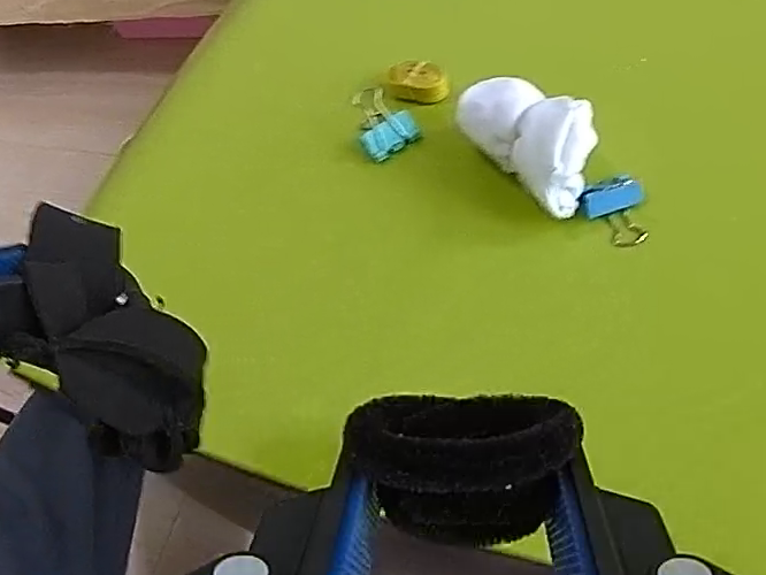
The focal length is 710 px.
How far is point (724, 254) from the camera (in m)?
0.278
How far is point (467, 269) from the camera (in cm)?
29.4
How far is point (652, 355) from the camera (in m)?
0.259
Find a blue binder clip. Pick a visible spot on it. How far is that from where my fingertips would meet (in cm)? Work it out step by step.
Where the fingertips would meet: at (461, 463), depth ≈ 12.9 cm
Blue binder clip: at (605, 200), depth ≈ 29.4 cm
Ahead = object depth - fingertip depth = 29.4 - 12.9 = 16.5 cm
Right of the fingertips ≈ 6.2 cm
Down from the fingertips ≈ -6.5 cm
Distance = √(ahead² + right² + down²) = √(16.5² + 6.2² + (-6.5)²) = 18.8 cm
